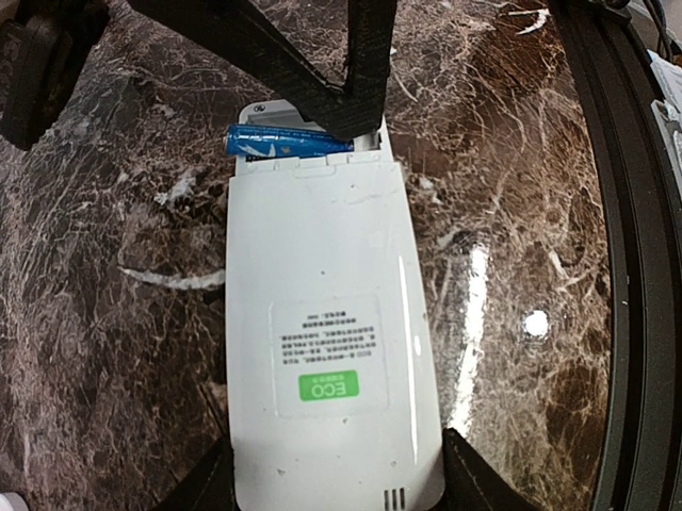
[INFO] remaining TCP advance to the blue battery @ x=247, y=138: 54 millimetres
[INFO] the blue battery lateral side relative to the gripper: left
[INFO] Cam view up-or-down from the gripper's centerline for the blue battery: up
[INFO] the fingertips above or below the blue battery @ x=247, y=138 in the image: below
